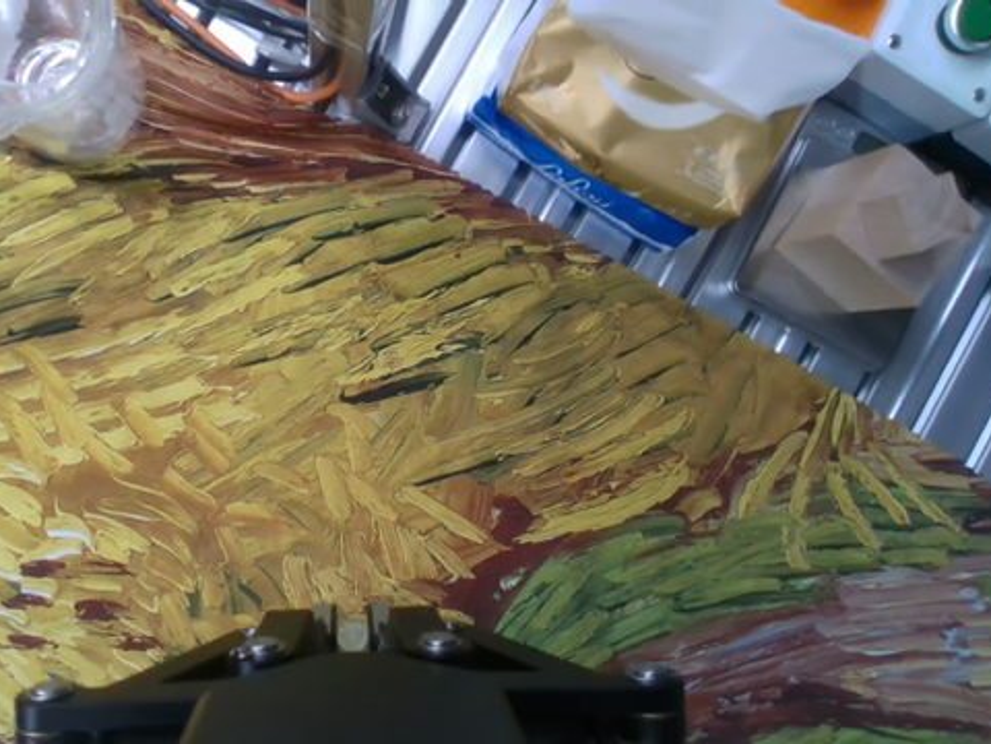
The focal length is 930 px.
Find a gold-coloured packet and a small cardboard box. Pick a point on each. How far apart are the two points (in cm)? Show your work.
Gold-coloured packet: pixel (661, 114), depth ≈ 46.1 cm
Small cardboard box: pixel (868, 218), depth ≈ 46.4 cm
Difference in the image plane ≈ 11.5 cm
Depth difference = 46.4 - 46.1 = 0.3 cm
Straight-line distance = √(difference in the image plane² + depth difference²) = √(11.5² + 0.3²) = 11.5 cm
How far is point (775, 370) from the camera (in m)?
0.55
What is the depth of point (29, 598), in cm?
51.9
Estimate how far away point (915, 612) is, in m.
0.55
